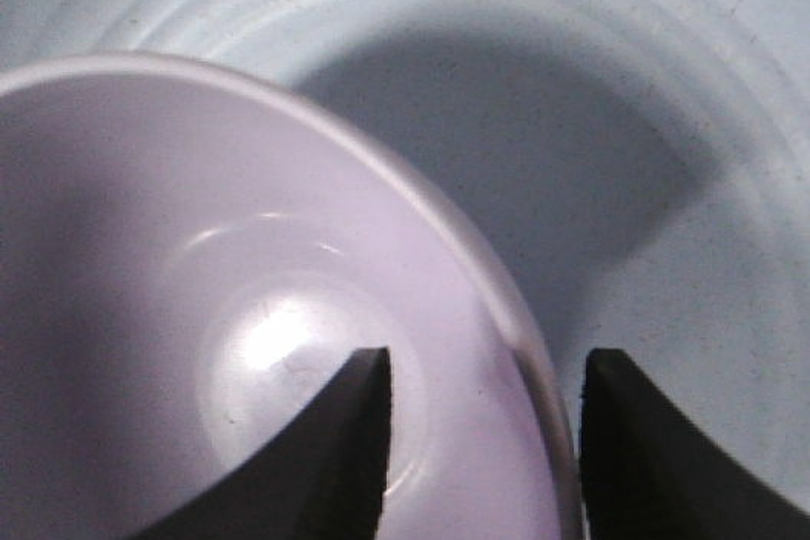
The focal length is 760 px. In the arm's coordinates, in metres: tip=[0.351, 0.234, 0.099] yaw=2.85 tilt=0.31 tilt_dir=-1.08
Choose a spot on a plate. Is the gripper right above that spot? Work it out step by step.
Plate: pixel (703, 128)
Spot straight below the gripper: (504, 386)
Error right in the image ≈ 0.030 m
Error up in the image ≈ 0.043 m
Image right, in the arm's axes = (cos(yaw), sin(yaw)) = (cos(2.85), sin(2.85)) = (-0.958, 0.287)
Image up, in the arm's axes = (-sin(yaw), cos(yaw)) = (-0.287, -0.958)
Move = error right × image right + error up × image up = 0.030 × (-0.958, 0.287) + 0.043 × (-0.287, -0.958) = (-0.041, -0.033) m
New position = tip + move = (0.351, 0.234) + (-0.041, -0.033) = (0.310, 0.201) m
Distance to move = √((-0.041)² + (-0.033)²) = 0.053 m
Lined up (within 0.02 m)? 0.053 ≥ 0.02, so no
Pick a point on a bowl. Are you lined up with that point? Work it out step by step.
Bowl: pixel (212, 238)
Spot straight below the gripper: (504, 386)
Error right in the image ≈ -0.058 m
Error up in the image ≈ 0.021 m
Image right, in the arm's axes = (cos(yaw), sin(yaw)) = (cos(2.85), sin(2.85)) = (-0.958, 0.287)
Image up, in the arm's axes = (-sin(yaw), cos(yaw)) = (-0.287, -0.958)
Move = error right × image right + error up × image up = -0.058 × (-0.958, 0.287) + 0.021 × (-0.287, -0.958) = (0.050, -0.037) m
New position = tip + move = (0.351, 0.234) + (0.050, -0.037) = (0.401, 0.197) m
Distance to move = √(0.050² + (-0.037)²) = 0.062 m
Lined up (within 0.02 m)? 0.062 ≥ 0.02, so no
